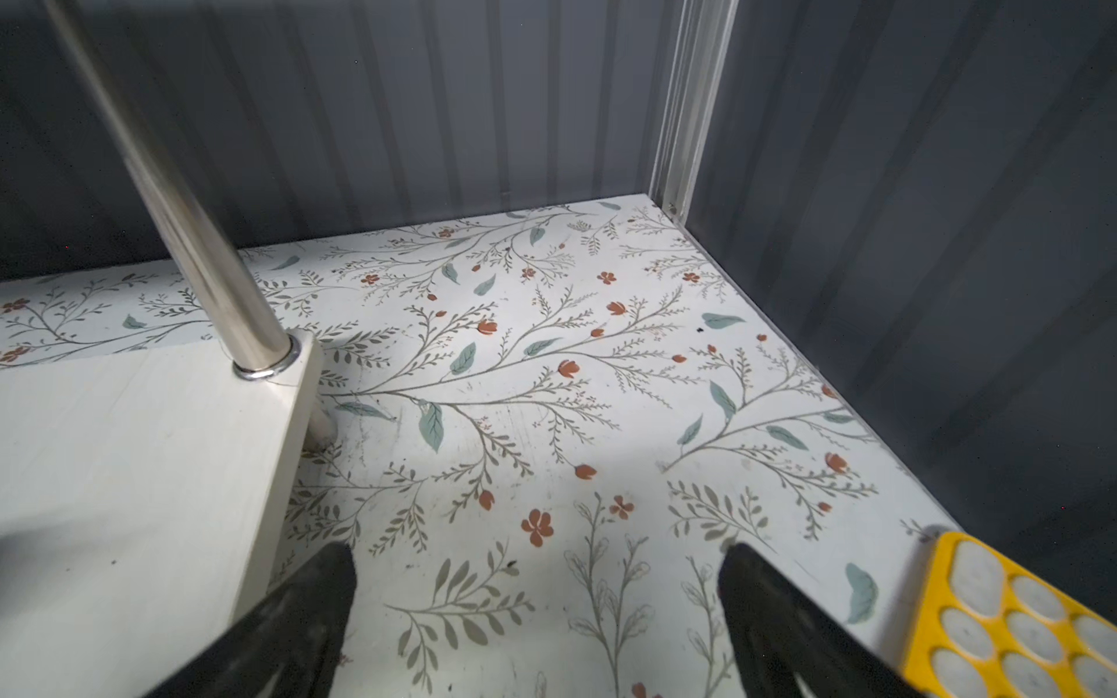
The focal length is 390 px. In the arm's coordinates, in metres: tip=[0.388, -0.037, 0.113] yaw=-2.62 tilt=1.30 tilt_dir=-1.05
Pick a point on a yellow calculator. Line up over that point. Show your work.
Yellow calculator: at (1002, 636)
Where the gripper would land: (535, 665)
Offset right in the picture ≈ 0.188 m
Offset up in the picture ≈ 0.005 m
Picture right, in the arm's axes = (cos(yaw), sin(yaw)) = (cos(-2.62), sin(-2.62)) = (-0.867, -0.498)
Picture up, in the arm's axes = (-sin(yaw), cos(yaw)) = (0.498, -0.867)
Move = offset right × picture right + offset up × picture up = 0.188 × (-0.867, -0.498) + 0.005 × (0.498, -0.867) = (-0.161, -0.098) m
Goal = tip + move = (0.388, -0.037) + (-0.161, -0.098) = (0.227, -0.135) m
Length of the move = √((-0.161)² + (-0.098)²) = 0.188 m
Already lined up (within 0.02 m)? 0.188 ≥ 0.02, so no
